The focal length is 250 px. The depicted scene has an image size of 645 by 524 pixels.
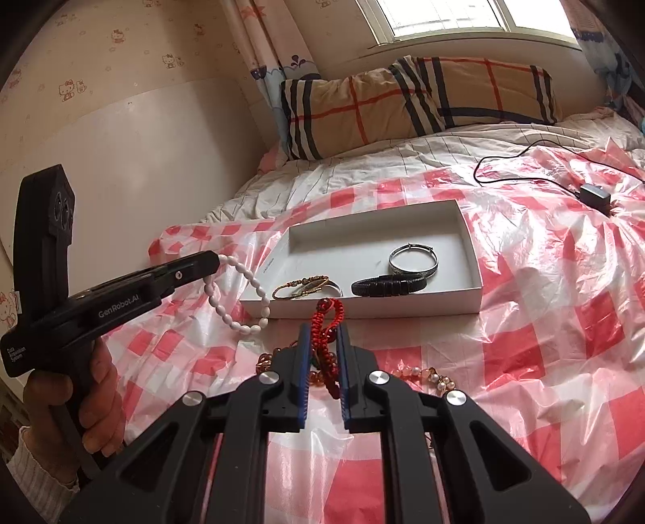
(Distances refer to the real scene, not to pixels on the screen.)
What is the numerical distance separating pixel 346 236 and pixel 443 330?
239mm

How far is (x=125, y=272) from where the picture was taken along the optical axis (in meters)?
0.618

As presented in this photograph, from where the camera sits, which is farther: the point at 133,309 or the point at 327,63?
the point at 327,63

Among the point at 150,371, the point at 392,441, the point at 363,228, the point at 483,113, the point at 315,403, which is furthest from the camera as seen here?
the point at 483,113

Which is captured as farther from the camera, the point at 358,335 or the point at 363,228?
the point at 363,228

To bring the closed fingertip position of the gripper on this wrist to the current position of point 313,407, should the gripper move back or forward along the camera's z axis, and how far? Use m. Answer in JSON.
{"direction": "forward", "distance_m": 0.064}

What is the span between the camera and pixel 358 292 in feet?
0.818

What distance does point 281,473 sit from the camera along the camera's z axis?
0.130 metres

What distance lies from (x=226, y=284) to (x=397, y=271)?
283 mm

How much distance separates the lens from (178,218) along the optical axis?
81.4 centimetres

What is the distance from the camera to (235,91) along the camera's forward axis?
102.3cm

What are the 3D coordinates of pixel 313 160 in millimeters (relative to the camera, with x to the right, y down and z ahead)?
(-46, -467, 980)

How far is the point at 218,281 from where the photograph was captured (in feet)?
1.352

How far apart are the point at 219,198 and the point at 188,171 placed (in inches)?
7.64

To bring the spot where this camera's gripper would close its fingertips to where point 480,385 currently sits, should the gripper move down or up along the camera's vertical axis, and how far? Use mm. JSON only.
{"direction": "down", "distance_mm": 56}

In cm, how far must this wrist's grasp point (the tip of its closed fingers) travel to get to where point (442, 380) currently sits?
12.0

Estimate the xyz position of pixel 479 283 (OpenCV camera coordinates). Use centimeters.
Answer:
(14.7, 1.3, 20.1)

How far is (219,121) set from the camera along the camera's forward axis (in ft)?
3.146

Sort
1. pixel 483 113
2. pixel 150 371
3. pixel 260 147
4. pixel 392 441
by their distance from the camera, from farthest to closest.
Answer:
pixel 260 147, pixel 483 113, pixel 150 371, pixel 392 441

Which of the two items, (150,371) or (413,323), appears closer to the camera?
(413,323)

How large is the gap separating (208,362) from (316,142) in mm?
910

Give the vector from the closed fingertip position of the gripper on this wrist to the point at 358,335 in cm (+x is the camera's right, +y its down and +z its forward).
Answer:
(3.5, 3.0, 11.8)

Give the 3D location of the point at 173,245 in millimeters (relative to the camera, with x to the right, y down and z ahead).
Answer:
(-422, -69, 601)

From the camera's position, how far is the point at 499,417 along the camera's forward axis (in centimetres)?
11.6

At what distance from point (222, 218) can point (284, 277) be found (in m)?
0.505

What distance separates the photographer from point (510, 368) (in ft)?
0.499

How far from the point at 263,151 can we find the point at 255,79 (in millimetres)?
459
